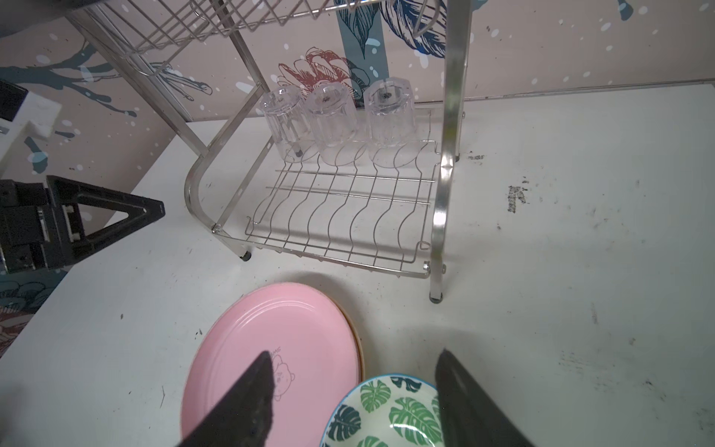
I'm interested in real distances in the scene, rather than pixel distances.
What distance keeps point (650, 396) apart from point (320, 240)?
392 millimetres

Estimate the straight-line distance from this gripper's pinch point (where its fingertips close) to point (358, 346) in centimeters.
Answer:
20.3

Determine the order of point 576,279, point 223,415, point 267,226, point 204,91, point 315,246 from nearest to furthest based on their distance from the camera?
point 223,415
point 576,279
point 315,246
point 267,226
point 204,91

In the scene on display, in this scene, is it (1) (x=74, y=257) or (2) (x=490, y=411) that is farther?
(1) (x=74, y=257)

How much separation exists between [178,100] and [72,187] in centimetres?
66.9

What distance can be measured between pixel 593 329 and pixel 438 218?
0.718ft

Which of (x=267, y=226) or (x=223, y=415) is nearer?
(x=223, y=415)

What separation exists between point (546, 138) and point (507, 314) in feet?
0.941

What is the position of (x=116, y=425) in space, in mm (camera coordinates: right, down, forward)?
(-318, 255, 331)

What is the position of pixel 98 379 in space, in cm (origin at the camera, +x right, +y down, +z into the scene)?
(-38.5, 22.2, 37.3)

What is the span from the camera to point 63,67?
1.758 feet

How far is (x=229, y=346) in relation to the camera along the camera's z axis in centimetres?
31.6

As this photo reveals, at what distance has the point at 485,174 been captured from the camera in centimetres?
39.8

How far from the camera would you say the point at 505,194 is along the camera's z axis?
1.222 ft

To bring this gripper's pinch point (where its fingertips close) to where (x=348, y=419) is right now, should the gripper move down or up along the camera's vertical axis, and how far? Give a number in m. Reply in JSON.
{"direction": "down", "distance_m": 0.105}

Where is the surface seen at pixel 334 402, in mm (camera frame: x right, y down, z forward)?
(-23, 180, 265)

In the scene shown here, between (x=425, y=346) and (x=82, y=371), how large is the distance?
51.7 centimetres

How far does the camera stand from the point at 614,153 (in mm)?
365

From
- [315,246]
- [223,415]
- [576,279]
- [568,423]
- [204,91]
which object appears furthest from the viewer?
[204,91]

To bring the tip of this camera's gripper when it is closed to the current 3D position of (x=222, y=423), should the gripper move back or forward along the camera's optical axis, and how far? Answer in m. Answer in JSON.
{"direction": "back", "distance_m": 0.032}

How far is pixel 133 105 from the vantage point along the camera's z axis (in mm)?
656

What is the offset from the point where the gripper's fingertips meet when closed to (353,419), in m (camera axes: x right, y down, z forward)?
(-0.001, 0.106, 0.116)

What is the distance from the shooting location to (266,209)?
18.40 inches

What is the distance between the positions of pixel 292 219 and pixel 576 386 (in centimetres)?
41.4

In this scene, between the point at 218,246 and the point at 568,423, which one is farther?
the point at 218,246

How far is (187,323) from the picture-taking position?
1.268ft

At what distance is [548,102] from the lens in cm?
44.6
